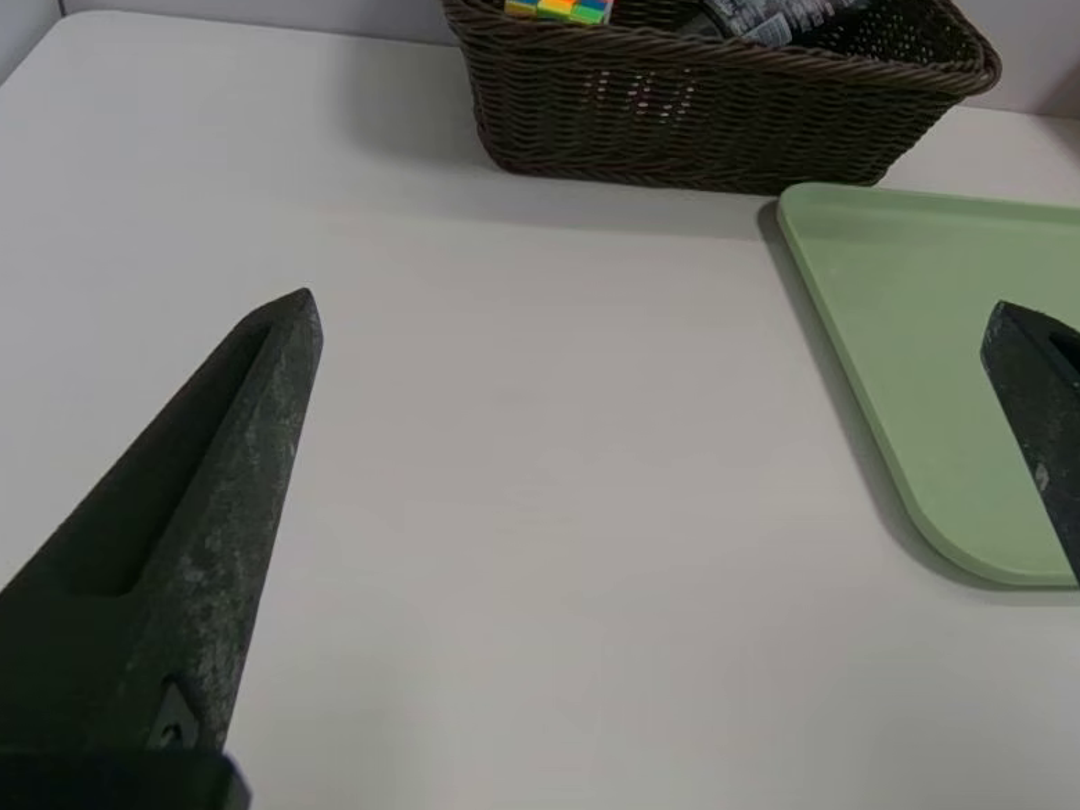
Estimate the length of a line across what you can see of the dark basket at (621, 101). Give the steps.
Real size ≈ 27.6 cm
Opposite edges: (448, 22), (998, 78)
Size in pixels = √((998 − 448)² + (78 − 22)²) = 553 px
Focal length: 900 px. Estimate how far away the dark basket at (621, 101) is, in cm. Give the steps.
Depth = focal length × real size ÷ size in pixels = 900 × 27.6 ÷ 553 = 44.9 cm
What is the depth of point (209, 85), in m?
0.522
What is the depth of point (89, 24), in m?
0.556
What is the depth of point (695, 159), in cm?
49.3
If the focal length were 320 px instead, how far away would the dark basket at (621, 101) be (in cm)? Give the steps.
Depth = focal length × real size ÷ size in pixels = 320 × 27.6 ÷ 553 = 16.0 cm
